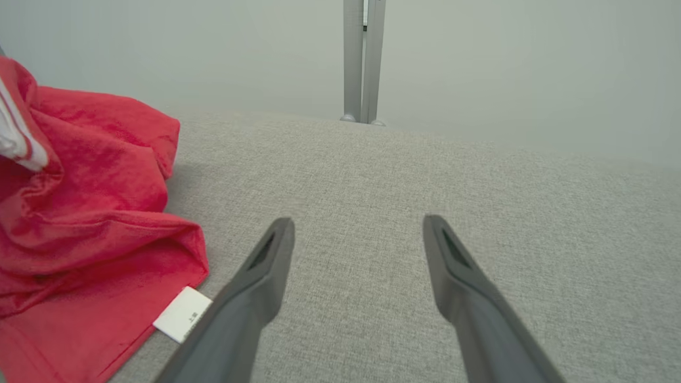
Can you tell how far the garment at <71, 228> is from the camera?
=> I'd estimate 16.6 cm.
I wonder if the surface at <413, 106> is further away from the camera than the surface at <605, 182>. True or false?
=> True
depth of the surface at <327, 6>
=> The depth is 61.1 cm.
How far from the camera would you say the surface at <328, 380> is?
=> I'd say 15.4 cm.
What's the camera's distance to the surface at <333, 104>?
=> 71.7 cm or so.
